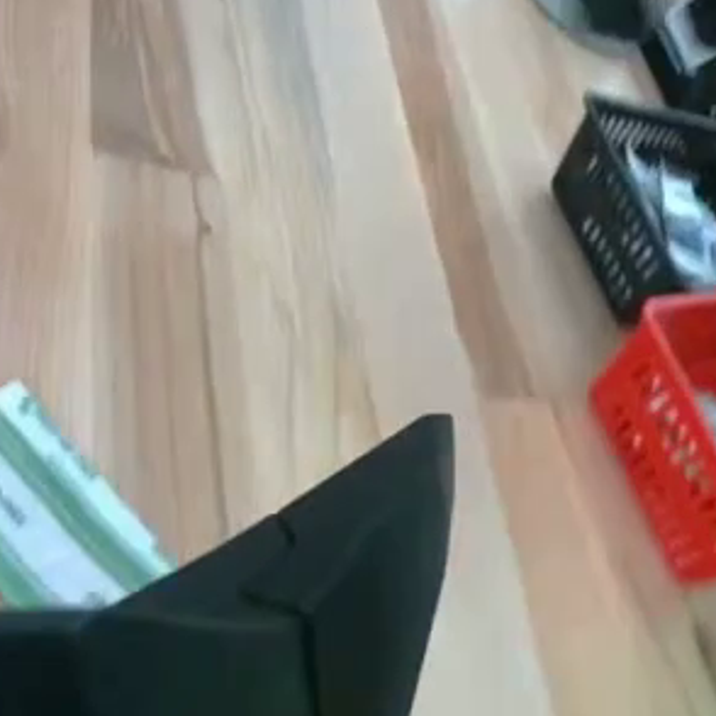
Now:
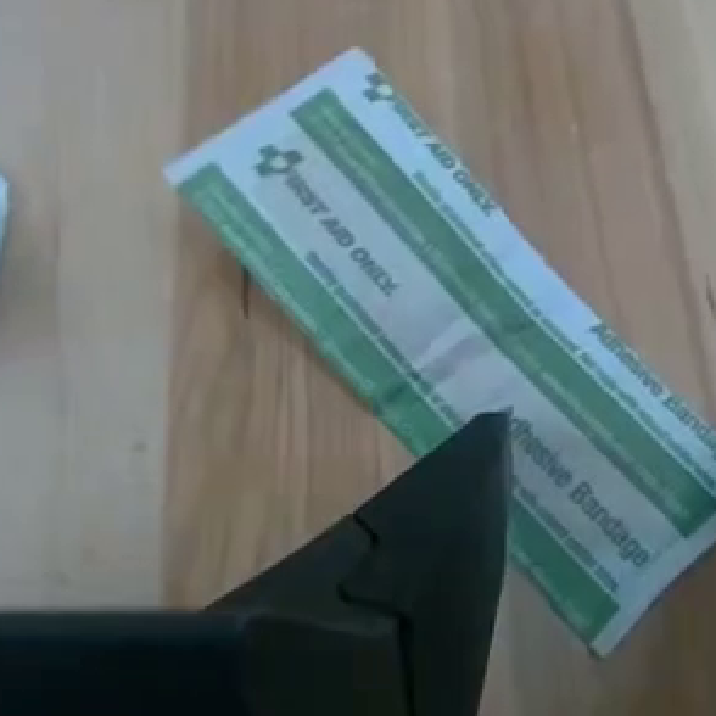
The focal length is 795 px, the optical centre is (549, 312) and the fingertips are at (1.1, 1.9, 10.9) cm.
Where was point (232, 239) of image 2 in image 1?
out of view
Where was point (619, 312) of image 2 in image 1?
[179, 539]
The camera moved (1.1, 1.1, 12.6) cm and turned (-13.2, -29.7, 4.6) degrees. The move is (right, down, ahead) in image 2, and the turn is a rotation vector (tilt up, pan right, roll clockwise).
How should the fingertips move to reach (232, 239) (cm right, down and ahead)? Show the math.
In image 1: out of view, so can't triangulate
Estimated depth ≈ 11.3 cm
Right of the camera = (x - centre x) · depth / focal length = (232 - 549) · 11.3 / 795 = -4.5 cm
Down from the camera = (y - centre y) · depth / focal length = (239 - 312) · 11.3 / 795 = -1.0 cm
Offset = (right, down, depth) - fingertips = (-4.5, -1.0, 11.3) - (1.1, 1.9, 10.9) = (-5.6, -2.9, 0.4) cm
Between the fingers? no
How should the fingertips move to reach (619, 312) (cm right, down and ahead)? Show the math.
In image 1: (179, 539)
Lens distortion: too large to triangulate
Estimated depth ≈ 11.8 cm
Right of the camera = (x - centre x) · depth / focal length = (619 - 549) · 11.8 / 795 = 1.0 cm
Down from the camera = (y - centre y) · depth / focal length = (312 - 312) · 11.8 / 795 = 0.0 cm
Offset = (right, down, depth) - fingertips = (1.0, 0.0, 11.8) - (1.1, 1.9, 10.9) = (-0.1, -1.9, 0.9) cm
Between the fingers? maybe
